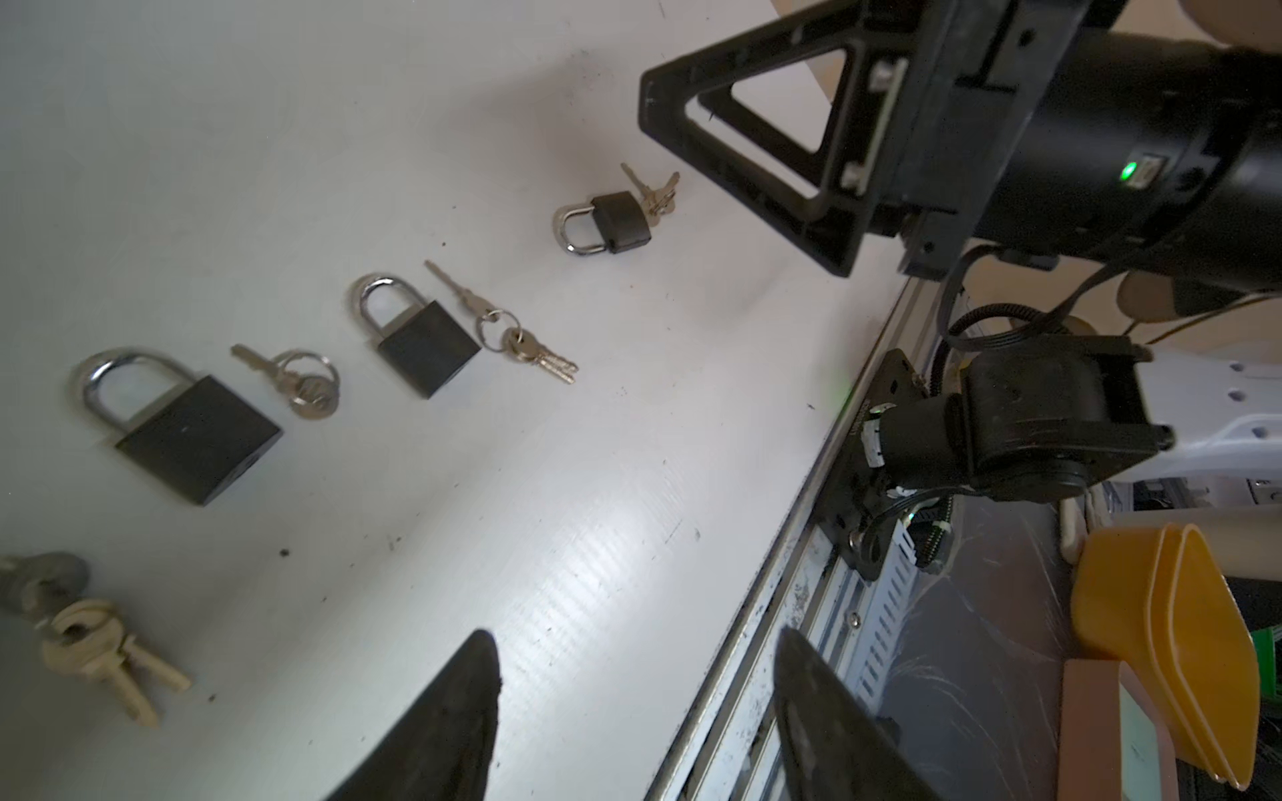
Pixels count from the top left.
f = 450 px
Query: To reach the thin silver key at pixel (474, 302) in this image, which way should the bigger padlock at pixel (197, 443) go vertically?
Result: up
Query: To reach where the thin silver key sits, must the bigger padlock at pixel (197, 443) move closer to the camera or farther from the camera?
Result: farther
Query: Is the small black padlock at pixel (429, 346) narrow enough for gripper fingers that max out at 2 inches?
Result: yes
Query: Toward the thin silver key: must the bigger padlock at pixel (197, 443) shift left or right in the frame?
Result: right
Query: Which way along the image's horizontal axis does the small black padlock at pixel (429, 346) need to go to meet the bigger padlock at pixel (197, 443)? Reply with left or right.
Result: left
